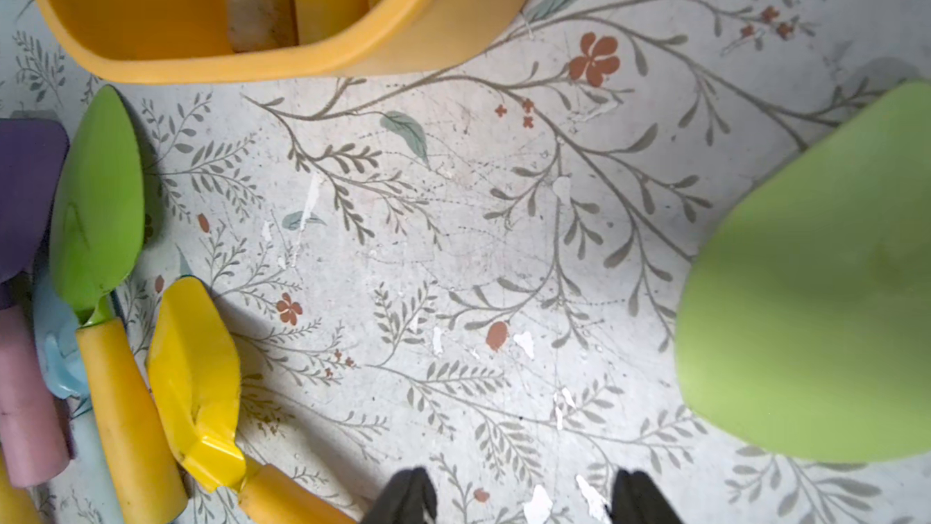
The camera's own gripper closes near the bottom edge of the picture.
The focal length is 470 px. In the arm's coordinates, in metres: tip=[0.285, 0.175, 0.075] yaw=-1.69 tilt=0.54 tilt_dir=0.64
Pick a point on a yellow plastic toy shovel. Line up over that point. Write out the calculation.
Yellow plastic toy shovel: pixel (195, 360)
Spot straight below the gripper: (603, 373)
Gap right in the image ≈ -0.172 m
Gap up in the image ≈ -0.012 m, after correcting for the viewing angle (in raw pixels, the point is above the landing spot)
Image right, in the arm's axes = (cos(yaw), sin(yaw)) = (cos(-1.69), sin(-1.69)) = (-0.119, -0.993)
Image up, in the arm's axes = (-sin(yaw), cos(yaw)) = (0.993, -0.119)
Move = gap right × image right + gap up × image up = -0.172 × (-0.119, -0.993) + (-0.012) × (0.993, -0.119) = (0.009, 0.172) m
Goal = tip + move = (0.285, 0.175) + (0.009, 0.172) = (0.294, 0.347) m
Distance to move = √(0.009² + 0.172²) = 0.172 m
Lined up before moving (within 0.02 m)? 0.172 ≥ 0.02, so no
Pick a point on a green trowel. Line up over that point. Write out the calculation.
Green trowel: pixel (902, 296)
Spot straight below the gripper: (603, 373)
Gap right in the image ≈ 0.080 m
Gap up in the image ≈ 0.033 m
Image right, in the arm's axes = (cos(yaw), sin(yaw)) = (cos(-1.69), sin(-1.69)) = (-0.119, -0.993)
Image up, in the arm's axes = (-sin(yaw), cos(yaw)) = (0.993, -0.119)
Move = gap right × image right + gap up × image up = 0.080 × (-0.119, -0.993) + 0.033 × (0.993, -0.119) = (0.023, -0.083) m
Goal = tip + move = (0.285, 0.175) + (0.023, -0.083) = (0.308, 0.092) m
Distance to move = √(0.023² + (-0.083)²) = 0.086 m
Lined up before moving (within 0.02 m)? 0.086 ≥ 0.02, so no
